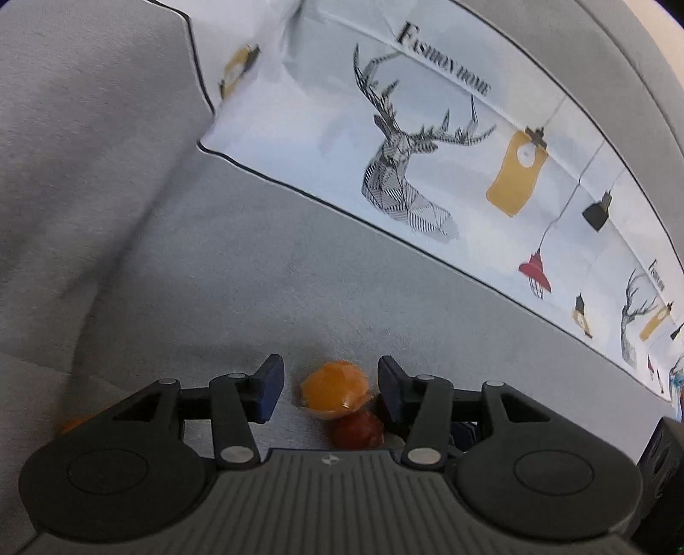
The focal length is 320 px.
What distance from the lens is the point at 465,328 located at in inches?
11.30

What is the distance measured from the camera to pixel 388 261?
28.7 centimetres

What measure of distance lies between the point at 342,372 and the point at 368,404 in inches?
1.37

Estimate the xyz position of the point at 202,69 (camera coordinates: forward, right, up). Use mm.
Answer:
(169, -89, 149)

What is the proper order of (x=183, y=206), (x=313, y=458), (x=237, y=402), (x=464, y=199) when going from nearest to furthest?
1. (x=313, y=458)
2. (x=237, y=402)
3. (x=183, y=206)
4. (x=464, y=199)

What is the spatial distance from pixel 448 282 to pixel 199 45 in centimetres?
30.0

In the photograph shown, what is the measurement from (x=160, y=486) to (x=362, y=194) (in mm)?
306

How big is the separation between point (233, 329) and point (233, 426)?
0.435 ft

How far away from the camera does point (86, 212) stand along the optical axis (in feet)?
0.397

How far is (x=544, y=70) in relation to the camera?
255 mm

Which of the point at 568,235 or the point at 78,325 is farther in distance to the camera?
the point at 568,235

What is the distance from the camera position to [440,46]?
265mm

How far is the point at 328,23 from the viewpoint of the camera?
0.259 meters

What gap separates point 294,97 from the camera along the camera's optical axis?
31.2 cm

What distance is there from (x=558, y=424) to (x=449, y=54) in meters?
0.371

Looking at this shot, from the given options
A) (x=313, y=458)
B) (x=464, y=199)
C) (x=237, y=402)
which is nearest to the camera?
(x=313, y=458)

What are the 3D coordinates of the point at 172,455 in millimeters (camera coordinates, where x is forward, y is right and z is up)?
(56, -35, -37)

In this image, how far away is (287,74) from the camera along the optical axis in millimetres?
304

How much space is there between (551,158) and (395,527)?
0.459 m

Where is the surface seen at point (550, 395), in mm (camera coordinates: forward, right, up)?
(297, 259, -130)

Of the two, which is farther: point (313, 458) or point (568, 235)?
point (568, 235)

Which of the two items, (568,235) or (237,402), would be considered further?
(568,235)

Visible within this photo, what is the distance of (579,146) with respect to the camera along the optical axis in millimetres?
309
